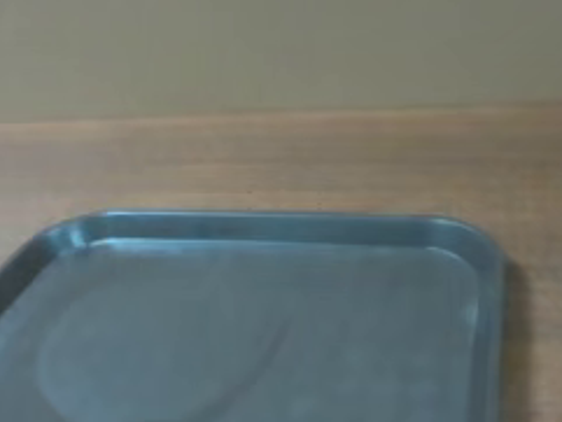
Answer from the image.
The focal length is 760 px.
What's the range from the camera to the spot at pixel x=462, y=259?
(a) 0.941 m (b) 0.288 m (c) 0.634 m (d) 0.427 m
d

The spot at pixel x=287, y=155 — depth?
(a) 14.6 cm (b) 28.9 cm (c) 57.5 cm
c

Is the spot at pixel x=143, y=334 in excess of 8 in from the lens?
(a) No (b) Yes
b

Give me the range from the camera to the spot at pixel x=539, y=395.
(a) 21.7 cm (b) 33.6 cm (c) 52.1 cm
b

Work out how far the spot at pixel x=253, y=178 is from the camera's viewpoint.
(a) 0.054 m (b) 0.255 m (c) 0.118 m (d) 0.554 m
d

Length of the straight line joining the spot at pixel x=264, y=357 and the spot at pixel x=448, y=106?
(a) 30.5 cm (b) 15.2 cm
a

